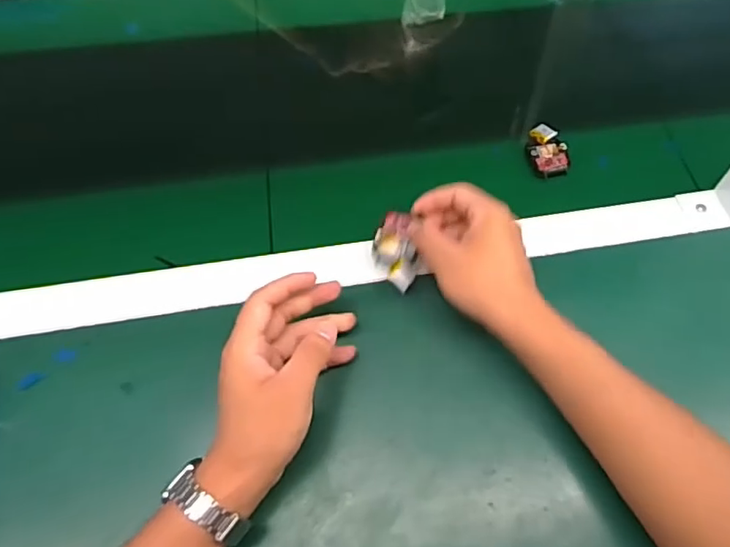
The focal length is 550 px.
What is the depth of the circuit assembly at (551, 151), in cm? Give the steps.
Edge pixels: (545, 123), (545, 178)
True size ≈ 5.4 cm
Apparent size = 178 - 123 = 55 px
Distance from the camera = focal length · true size / apparent size = 550 · 5.4 / 55 = 54.0 cm
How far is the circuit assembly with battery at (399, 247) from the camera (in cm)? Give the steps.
Edge pixels: (387, 213), (404, 293)
True size ≈ 6.6 cm
Apparent size = √((404 - 387)² + (293 - 213)²) = 82 px
Distance from the camera = focal length · true size / apparent size = 550 · 6.6 / 82 = 44.3 cm
